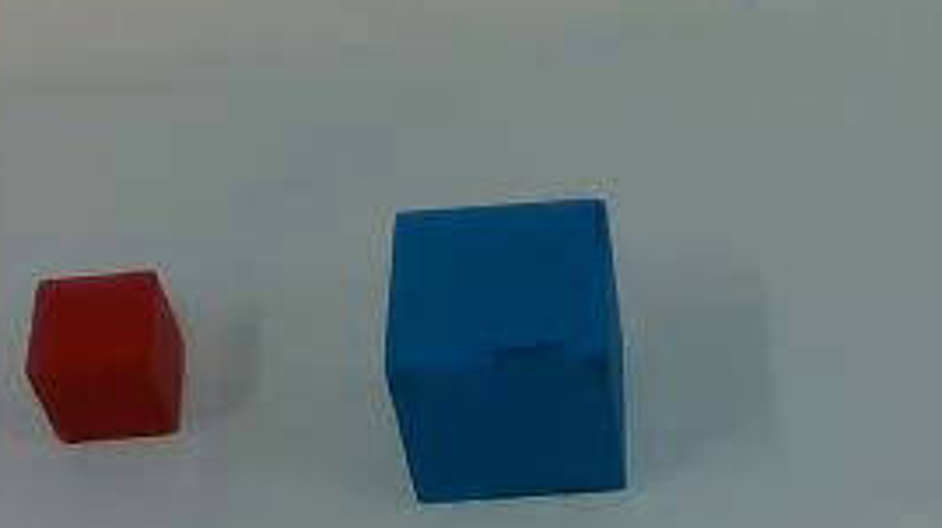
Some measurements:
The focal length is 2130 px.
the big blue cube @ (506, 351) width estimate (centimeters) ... 5.2
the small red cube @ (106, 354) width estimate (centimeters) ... 3.7
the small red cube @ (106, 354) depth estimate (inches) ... 19.7
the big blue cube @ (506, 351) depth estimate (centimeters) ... 46.4
